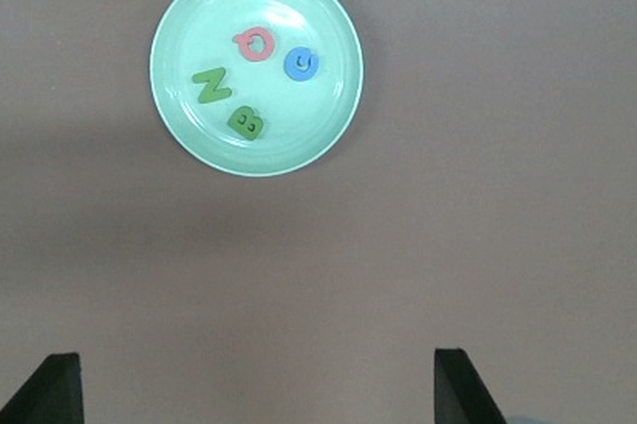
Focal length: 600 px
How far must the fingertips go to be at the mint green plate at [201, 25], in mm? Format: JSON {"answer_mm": 446}
